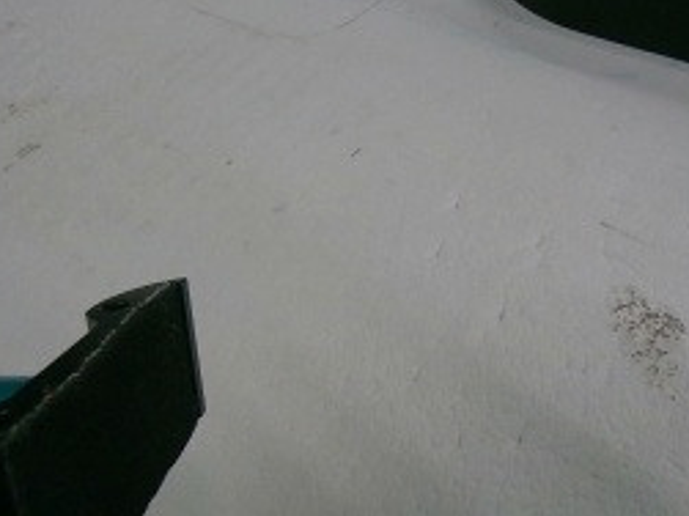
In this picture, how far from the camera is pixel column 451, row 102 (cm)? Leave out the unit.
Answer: 21.1
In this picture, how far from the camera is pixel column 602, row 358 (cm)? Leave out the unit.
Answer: 13.8
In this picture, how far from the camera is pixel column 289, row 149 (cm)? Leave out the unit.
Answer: 21.0
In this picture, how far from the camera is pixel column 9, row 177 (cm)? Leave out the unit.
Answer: 23.1
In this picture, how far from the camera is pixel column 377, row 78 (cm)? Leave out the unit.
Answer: 22.8
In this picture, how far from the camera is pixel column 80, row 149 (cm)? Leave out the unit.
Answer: 23.3
